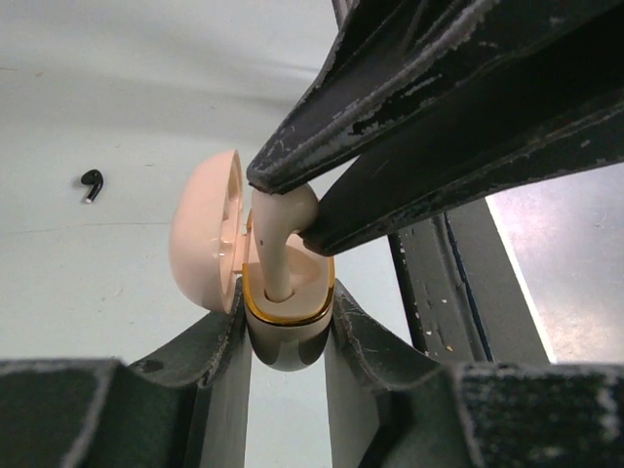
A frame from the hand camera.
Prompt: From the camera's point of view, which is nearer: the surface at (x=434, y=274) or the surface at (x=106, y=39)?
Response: surface at (x=434, y=274)

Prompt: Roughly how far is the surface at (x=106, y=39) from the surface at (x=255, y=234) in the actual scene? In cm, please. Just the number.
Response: 50.7

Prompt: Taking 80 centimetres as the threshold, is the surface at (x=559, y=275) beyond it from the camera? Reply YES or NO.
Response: NO

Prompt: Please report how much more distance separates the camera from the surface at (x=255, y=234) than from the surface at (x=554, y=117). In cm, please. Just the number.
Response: 2.4

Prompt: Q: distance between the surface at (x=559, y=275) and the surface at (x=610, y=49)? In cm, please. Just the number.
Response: 43.8

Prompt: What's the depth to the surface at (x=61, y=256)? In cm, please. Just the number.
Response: 33.0

